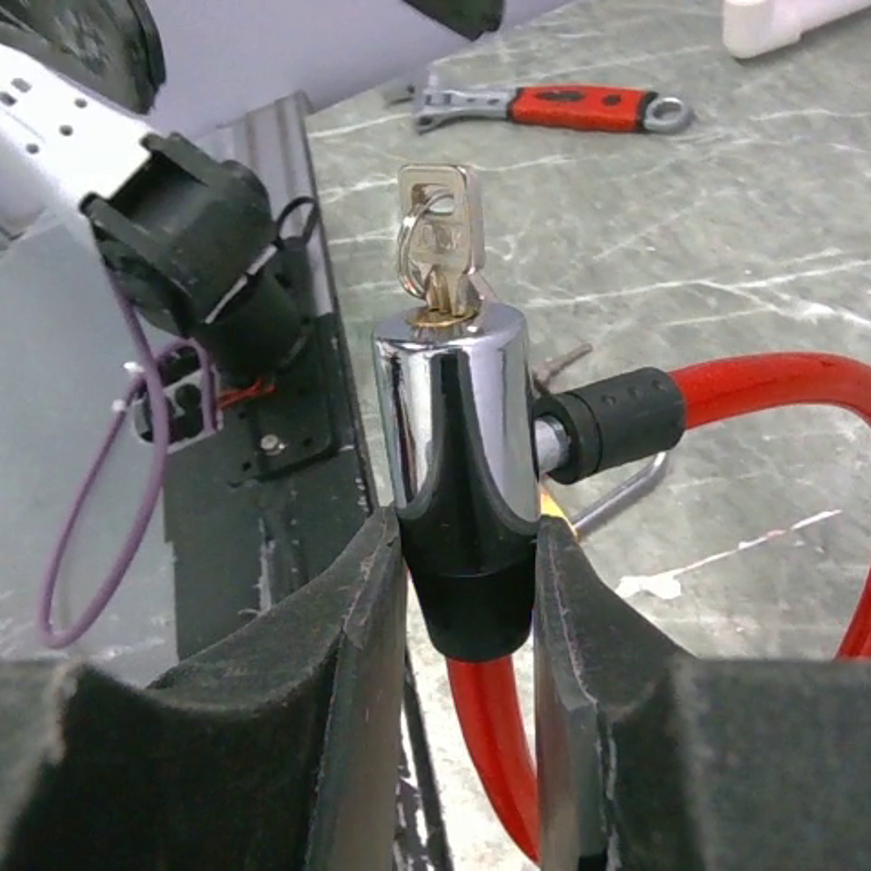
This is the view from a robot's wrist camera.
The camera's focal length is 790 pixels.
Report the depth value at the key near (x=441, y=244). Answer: About 11.7 cm.
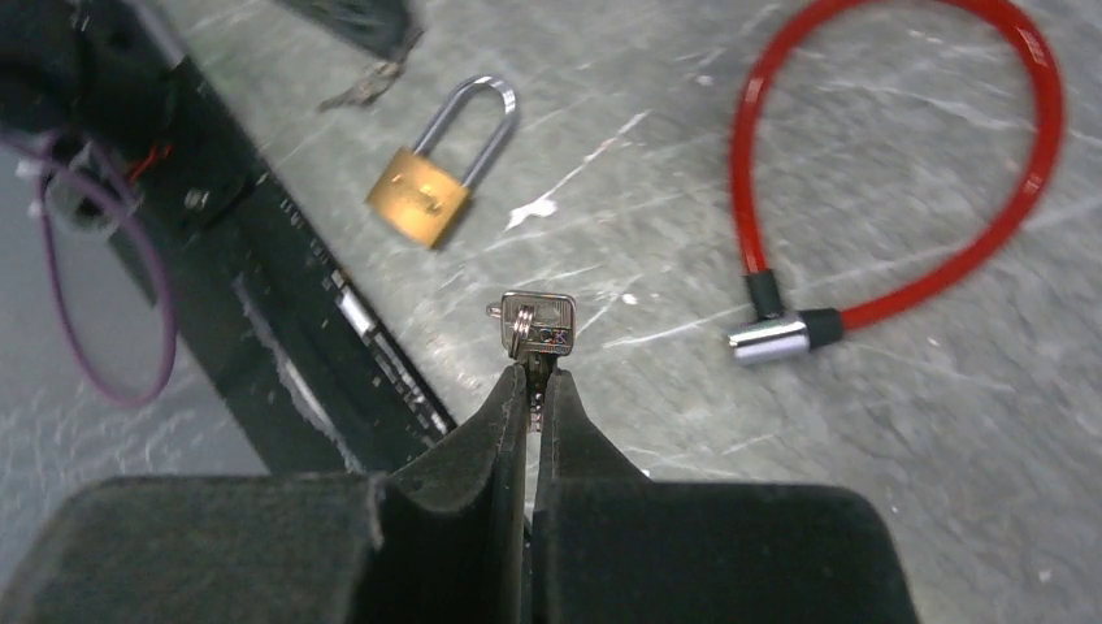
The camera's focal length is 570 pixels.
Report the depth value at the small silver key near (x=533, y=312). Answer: About 14.6 cm.
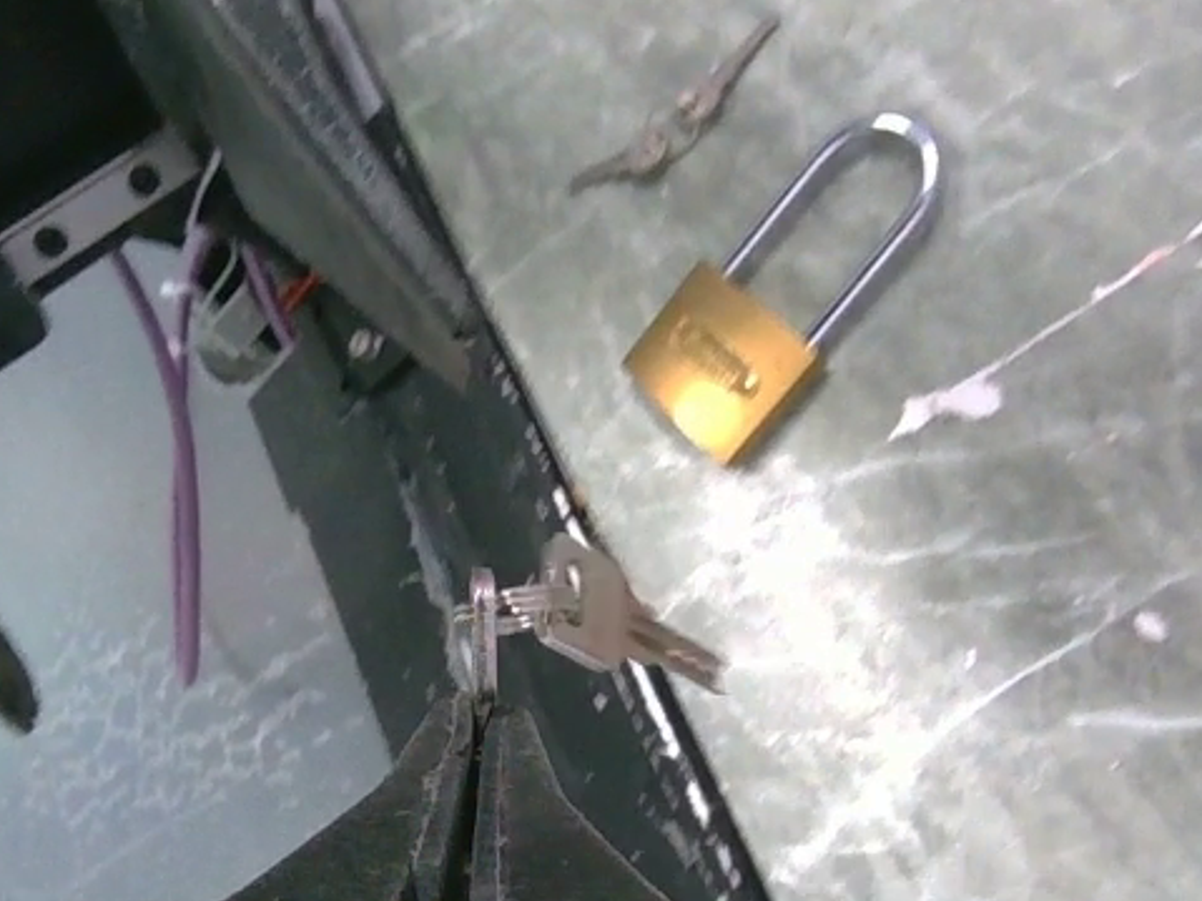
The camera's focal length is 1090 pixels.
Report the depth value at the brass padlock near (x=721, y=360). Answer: About 35.0 cm.
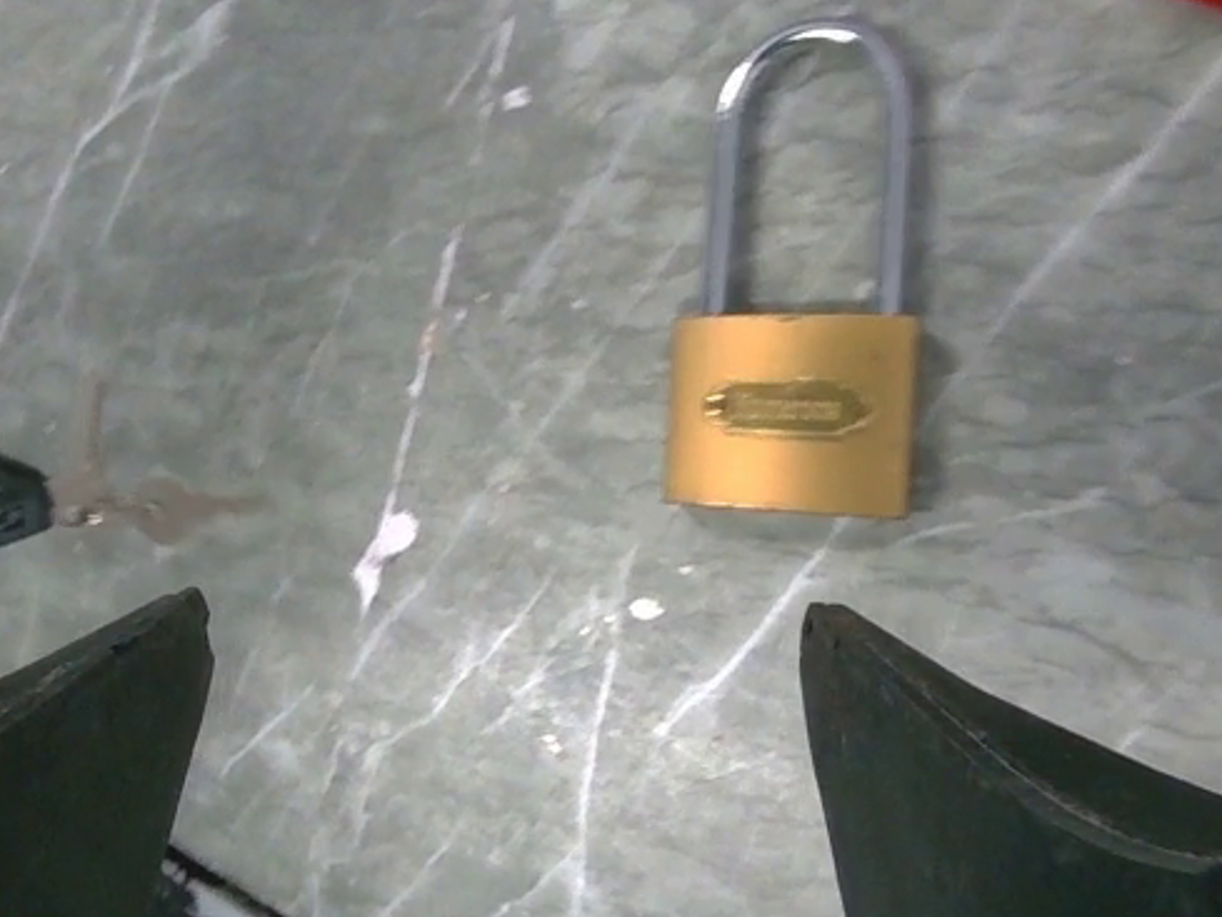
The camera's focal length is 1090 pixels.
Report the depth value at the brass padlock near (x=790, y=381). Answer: About 24.6 cm.
